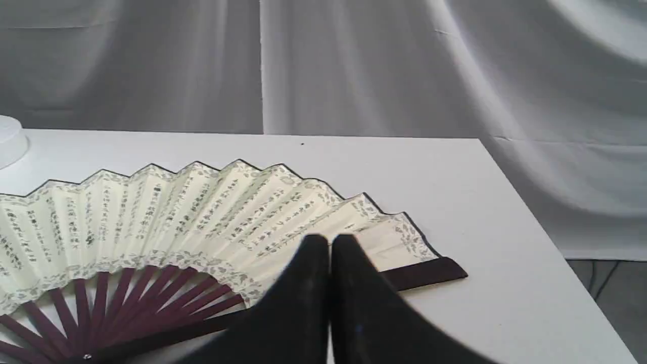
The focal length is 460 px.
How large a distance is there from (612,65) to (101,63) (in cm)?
158.9

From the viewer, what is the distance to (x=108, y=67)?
4.760 ft

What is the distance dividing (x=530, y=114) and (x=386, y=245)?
121.2 cm

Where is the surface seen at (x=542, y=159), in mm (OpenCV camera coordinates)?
(719, 5, 1545)

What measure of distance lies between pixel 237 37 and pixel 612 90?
118.5cm

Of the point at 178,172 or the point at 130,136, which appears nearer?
the point at 178,172

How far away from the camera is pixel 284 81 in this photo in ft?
4.655

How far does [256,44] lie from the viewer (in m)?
1.383

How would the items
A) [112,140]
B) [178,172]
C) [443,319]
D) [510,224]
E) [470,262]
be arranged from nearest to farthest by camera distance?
[443,319], [470,262], [510,224], [178,172], [112,140]

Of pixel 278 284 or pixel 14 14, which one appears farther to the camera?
pixel 14 14

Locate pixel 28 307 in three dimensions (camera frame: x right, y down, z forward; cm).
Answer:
(-24.0, 12.0, 37.2)

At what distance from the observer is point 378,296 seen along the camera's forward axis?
0.083 m

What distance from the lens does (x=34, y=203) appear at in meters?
0.513

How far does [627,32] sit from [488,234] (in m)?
1.268

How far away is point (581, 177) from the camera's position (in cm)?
158.0

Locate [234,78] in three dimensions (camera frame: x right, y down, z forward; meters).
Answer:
(-0.285, -0.245, 1.424)

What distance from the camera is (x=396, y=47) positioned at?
54.30 inches

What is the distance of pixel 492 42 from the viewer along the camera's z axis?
138.4cm

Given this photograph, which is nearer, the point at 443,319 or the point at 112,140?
the point at 443,319

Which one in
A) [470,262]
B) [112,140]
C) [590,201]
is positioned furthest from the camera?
[590,201]

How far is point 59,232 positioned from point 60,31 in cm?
120.4

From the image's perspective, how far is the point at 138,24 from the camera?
4.572 feet

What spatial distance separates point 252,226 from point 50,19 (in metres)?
1.319
